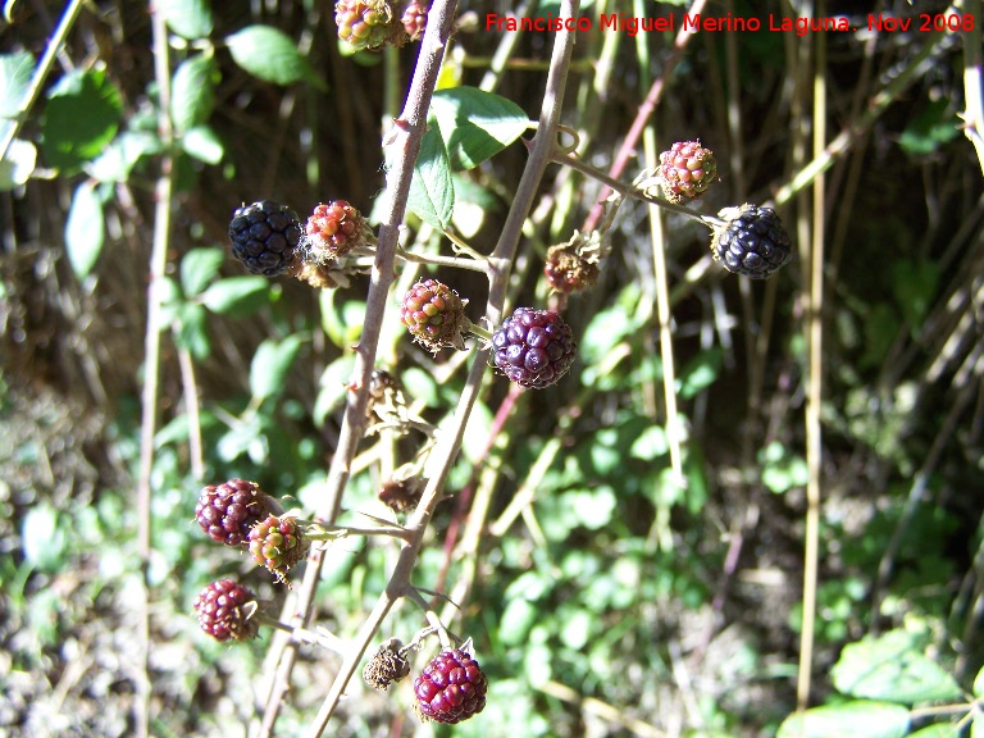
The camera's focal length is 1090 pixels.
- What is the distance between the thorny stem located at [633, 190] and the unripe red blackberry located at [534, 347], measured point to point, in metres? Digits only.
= 0.038
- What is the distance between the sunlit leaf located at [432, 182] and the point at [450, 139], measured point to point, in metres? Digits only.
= 0.011
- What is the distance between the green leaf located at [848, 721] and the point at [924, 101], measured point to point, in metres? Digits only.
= 0.177
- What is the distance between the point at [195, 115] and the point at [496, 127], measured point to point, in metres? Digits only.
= 0.116
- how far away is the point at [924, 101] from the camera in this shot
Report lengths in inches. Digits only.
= 12.6
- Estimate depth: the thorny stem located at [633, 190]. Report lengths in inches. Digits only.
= 7.8
